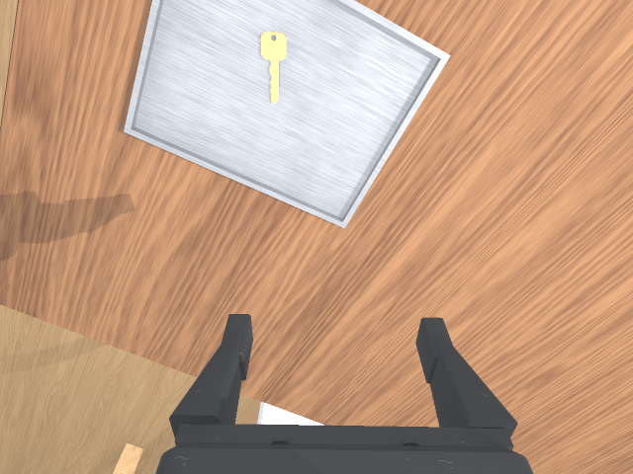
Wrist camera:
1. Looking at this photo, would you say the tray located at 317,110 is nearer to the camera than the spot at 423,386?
yes
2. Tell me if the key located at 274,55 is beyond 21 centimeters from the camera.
yes
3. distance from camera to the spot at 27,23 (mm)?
298 millimeters
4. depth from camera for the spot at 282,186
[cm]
36 centimeters
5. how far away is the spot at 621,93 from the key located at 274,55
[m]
0.28 meters
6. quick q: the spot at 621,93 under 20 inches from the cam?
yes
